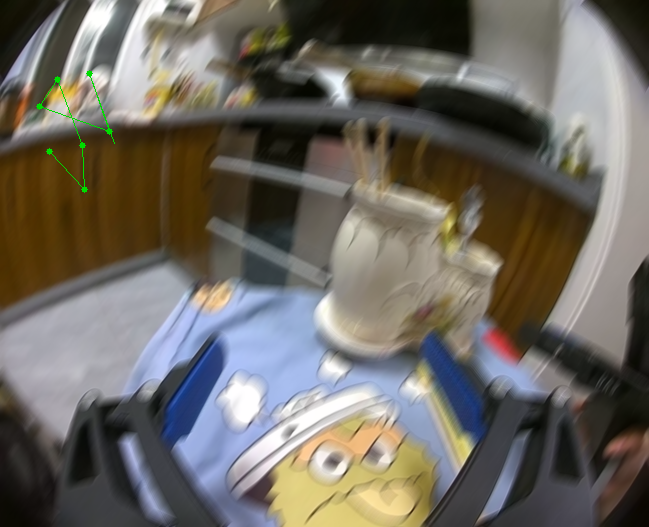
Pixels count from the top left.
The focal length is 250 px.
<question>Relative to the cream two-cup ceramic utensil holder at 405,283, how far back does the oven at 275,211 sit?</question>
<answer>47.8 centimeters.</answer>
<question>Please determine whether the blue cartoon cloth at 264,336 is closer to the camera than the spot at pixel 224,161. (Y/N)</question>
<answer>Y.</answer>
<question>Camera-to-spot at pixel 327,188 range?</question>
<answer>50.5 centimeters.</answer>
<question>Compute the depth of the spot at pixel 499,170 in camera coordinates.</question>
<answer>35.1 centimeters.</answer>
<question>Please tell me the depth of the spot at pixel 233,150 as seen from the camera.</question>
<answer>68.6 centimeters.</answer>
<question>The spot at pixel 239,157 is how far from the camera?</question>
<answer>68.4 centimeters.</answer>
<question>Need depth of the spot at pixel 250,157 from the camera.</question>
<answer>65.9 centimeters.</answer>
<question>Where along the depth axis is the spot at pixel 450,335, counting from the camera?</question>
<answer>22.0 centimeters.</answer>
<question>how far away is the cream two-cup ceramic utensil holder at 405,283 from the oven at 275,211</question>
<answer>54.3 centimeters.</answer>
